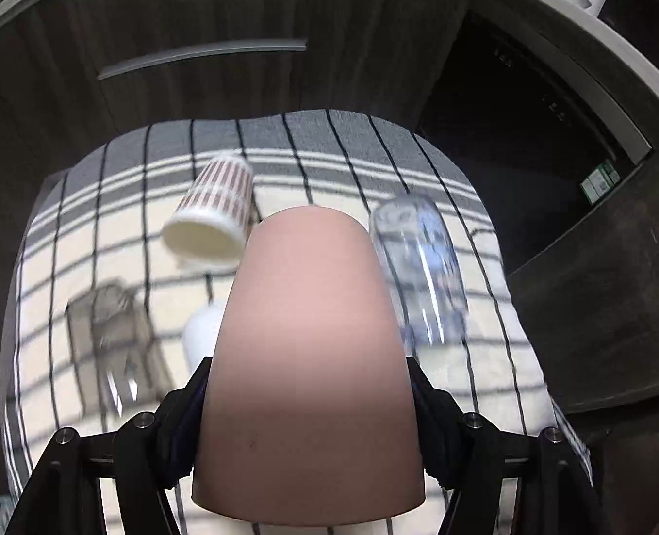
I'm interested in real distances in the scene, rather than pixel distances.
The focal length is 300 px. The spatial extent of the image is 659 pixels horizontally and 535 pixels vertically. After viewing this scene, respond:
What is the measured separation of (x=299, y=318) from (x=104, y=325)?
23.3cm

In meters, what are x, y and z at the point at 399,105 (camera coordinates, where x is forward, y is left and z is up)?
(0.871, -0.241, 0.544)

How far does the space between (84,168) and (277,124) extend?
27.5 cm

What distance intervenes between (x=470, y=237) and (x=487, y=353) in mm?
137

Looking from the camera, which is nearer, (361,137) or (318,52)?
(361,137)

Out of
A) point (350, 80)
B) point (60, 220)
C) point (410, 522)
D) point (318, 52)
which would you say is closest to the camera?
point (410, 522)

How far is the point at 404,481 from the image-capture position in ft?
0.21

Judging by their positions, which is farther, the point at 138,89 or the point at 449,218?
the point at 138,89

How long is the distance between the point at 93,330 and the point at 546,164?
2.463 feet

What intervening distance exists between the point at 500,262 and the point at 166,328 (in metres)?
0.37

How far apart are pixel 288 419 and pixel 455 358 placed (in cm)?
23.5

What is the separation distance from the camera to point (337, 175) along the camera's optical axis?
1.075 ft

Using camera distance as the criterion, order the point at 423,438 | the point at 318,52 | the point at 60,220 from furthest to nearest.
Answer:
the point at 318,52 > the point at 60,220 > the point at 423,438

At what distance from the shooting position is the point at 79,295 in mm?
215

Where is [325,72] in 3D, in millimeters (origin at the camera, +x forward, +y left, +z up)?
(728, 0, 567)

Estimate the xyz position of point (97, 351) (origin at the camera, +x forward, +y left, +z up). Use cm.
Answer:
(19.7, 20.7, -7.3)

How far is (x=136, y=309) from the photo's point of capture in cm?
21.8

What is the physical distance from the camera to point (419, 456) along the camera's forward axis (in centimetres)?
7.3

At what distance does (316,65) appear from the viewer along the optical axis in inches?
27.61

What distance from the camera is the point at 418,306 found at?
0.710 ft

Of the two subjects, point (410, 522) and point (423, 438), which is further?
point (410, 522)

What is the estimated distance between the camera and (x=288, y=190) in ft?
1.01

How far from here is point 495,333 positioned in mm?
273
